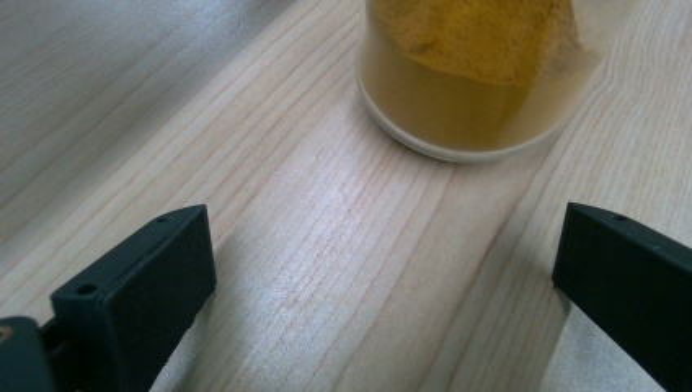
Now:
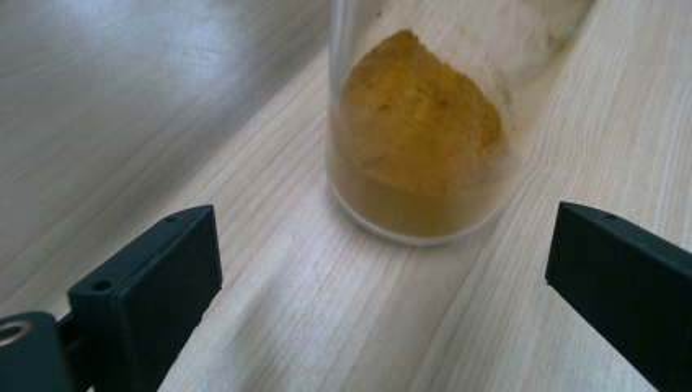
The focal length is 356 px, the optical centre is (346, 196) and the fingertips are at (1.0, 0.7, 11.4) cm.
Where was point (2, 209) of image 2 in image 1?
out of view
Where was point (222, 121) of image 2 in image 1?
[233, 30]
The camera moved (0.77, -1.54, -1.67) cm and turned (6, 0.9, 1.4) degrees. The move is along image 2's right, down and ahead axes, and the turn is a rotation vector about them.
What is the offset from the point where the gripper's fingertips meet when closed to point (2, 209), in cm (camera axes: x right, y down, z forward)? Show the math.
Match in image 1: out of view, so can't triangulate
Depth ≈ 14.0 cm
Right of the camera ≈ -13.7 cm
Down from the camera ≈ 0.5 cm
From the fingertips = (right, down, depth) - fingertips = (-13.7, 0.5, 14.0) - (1.0, 0.7, 11.4) = (-14.7, -0.2, 2.6) cm
Between the fingers? no
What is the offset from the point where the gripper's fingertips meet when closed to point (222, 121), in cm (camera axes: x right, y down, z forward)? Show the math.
Match in image 1: (233, 30)
Lens distortion: small
With the camera's turn undone = (233, 30) rotated by (-6, -0.9, -1.4) degrees = (228, 75)
Disparity in y = 75 - 121 = -46 px
Pixels from centre = 75 - 196 = -121 px
Depth = (focal length × move down - pixels from centre × move ahead) / disparity = (356 × (-1.54) - (-121) × (-1.67)) / (-46) = (-548.24 - 202.07) / (-46) = -750.31 / (-46) = 16.3 cm
Right of the camera = (x - centre x) × depth / focal length = (222 - 346) × 16.3 / 356 = -5.7 cm
Down from the camera = (y - centre y) × depth / focal length = (121 - 196) × 16.3 / 356 = -3.4 cm
From the fingertips = (right, down, depth) - fingertips = (-5.7, -3.4, 16.3) - (1.0, 0.7, 11.4) = (-6.7, -4.1, 4.9) cm
Between the fingers? no
